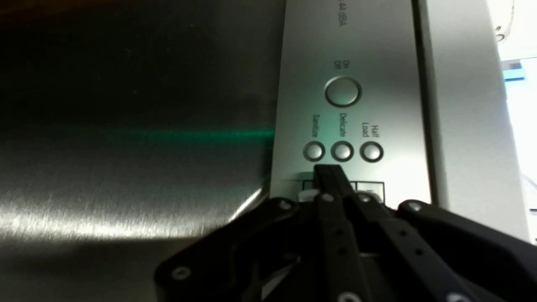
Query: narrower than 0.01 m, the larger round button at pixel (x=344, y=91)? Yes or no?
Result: no
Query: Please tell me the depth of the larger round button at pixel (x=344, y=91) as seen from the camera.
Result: Its depth is about 20 cm.
